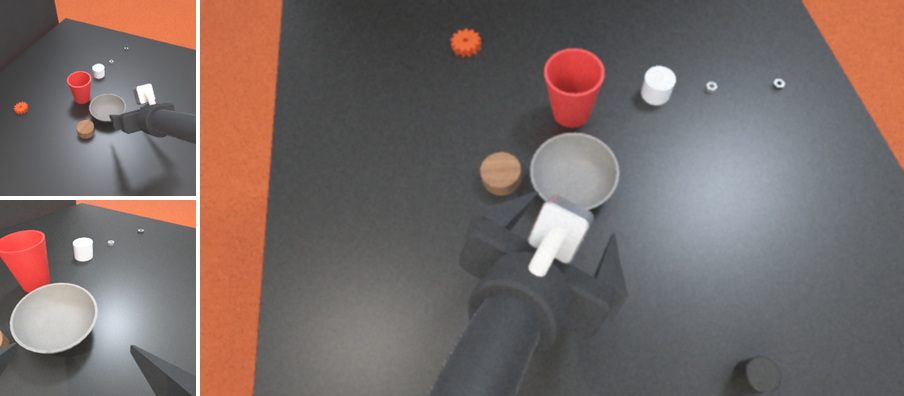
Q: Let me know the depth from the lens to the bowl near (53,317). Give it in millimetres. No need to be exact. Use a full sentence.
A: Along the camera's viewing axis, the bowl near (53,317) is 205 mm out.
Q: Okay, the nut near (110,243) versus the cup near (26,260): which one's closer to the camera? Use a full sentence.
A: Of the nut near (110,243) and the cup near (26,260), the shallower in depth is the cup.
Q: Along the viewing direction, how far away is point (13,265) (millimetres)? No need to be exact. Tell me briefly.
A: Looking through the camera, point (13,265) is about 198 mm away.
